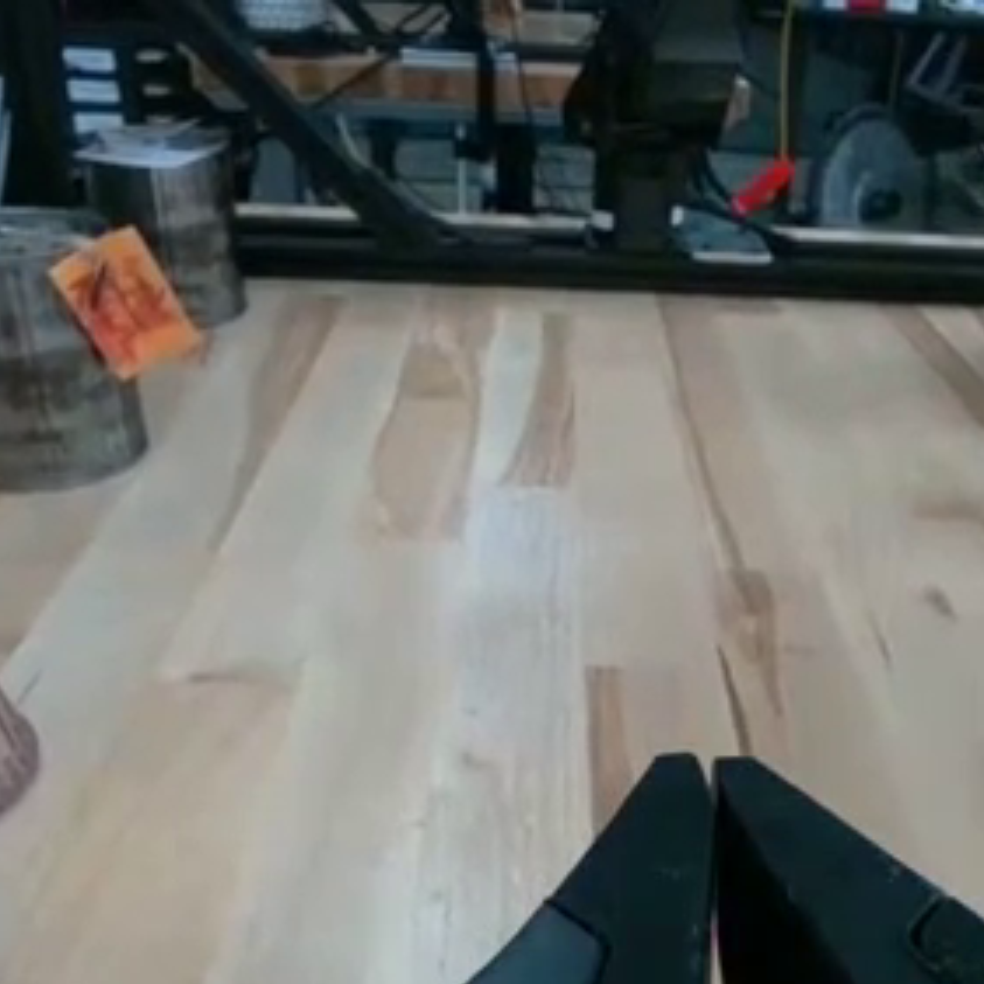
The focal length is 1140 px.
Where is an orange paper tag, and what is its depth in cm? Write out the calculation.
Position in the image: (117, 292)
Endpoints: (86, 329), (167, 280)
Apparent size = sqrt((167 - 86)**2 + (329 - 280)**2) = 95 px
Physical size ~ 3.5 cm
Depth = focal length * physical size / apparent size = 1140 * 3.5 / 95 = 42.0 cm
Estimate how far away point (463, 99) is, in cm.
157.7
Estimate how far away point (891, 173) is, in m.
3.359
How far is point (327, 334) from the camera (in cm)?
61.2
